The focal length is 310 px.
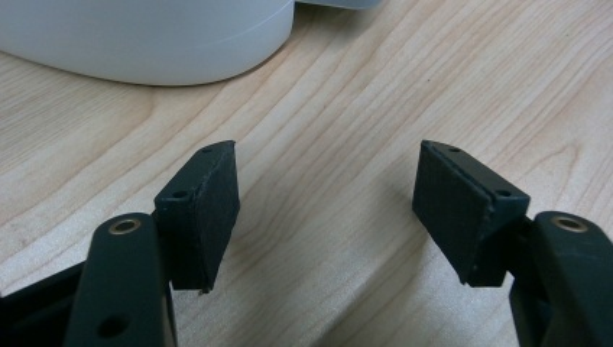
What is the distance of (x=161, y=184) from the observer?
11.0 cm

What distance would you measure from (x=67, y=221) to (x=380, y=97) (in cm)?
12.2

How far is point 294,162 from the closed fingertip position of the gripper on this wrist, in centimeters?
1.6

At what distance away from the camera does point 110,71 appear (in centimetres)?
12.0

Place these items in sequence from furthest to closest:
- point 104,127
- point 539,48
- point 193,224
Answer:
point 539,48 > point 104,127 > point 193,224

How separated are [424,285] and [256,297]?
5.1 cm

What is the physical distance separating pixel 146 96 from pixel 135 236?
3.35 inches

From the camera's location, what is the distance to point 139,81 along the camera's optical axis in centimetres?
12.3

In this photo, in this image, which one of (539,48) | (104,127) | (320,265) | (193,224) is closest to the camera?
(193,224)

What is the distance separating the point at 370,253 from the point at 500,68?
0.335 feet

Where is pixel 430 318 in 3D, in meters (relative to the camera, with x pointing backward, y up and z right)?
(-0.092, -0.043, 0.036)

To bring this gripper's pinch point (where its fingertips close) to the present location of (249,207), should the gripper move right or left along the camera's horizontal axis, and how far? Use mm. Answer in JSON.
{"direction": "left", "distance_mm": 29}

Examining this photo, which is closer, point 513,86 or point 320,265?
point 320,265

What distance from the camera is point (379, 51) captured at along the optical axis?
139mm

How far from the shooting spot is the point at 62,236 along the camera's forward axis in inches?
4.00

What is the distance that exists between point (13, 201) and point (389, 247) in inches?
5.03

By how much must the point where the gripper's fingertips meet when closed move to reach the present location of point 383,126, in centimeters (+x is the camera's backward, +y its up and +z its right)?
(-1.0, 2.0, 2.0)

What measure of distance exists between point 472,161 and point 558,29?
0.404ft

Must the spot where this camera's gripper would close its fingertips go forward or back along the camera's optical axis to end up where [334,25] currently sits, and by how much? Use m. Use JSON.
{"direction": "forward", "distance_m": 0.034}

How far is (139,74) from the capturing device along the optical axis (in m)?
0.119

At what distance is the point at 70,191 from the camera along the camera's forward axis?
0.108 m

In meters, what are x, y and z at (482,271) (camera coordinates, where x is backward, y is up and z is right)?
(-0.068, -0.021, 0.038)

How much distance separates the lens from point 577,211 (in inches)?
4.21

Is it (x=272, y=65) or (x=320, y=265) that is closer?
(x=320, y=265)

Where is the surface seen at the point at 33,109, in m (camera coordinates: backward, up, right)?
(-0.123, 0.026, -0.108)

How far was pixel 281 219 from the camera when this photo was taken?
0.344 ft

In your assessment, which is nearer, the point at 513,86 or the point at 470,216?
the point at 470,216
